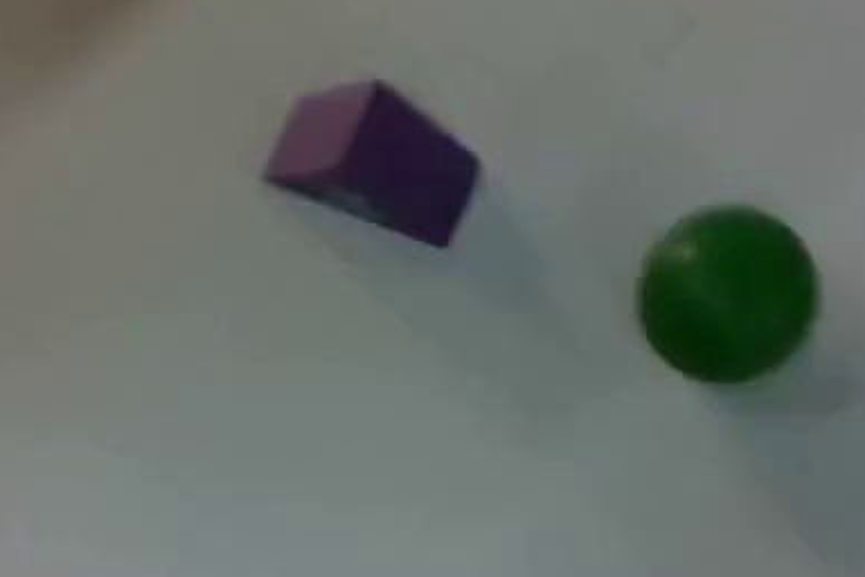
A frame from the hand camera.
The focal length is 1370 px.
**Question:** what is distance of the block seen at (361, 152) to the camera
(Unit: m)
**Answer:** 0.361 m

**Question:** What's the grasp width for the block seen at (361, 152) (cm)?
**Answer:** 3.4 cm

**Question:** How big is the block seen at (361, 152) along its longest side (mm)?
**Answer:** 57 mm

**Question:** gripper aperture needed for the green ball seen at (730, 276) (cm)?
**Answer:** 4.4 cm

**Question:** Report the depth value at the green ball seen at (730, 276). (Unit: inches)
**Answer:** 13.3 in

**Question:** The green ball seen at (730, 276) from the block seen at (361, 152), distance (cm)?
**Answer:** 10.0 cm

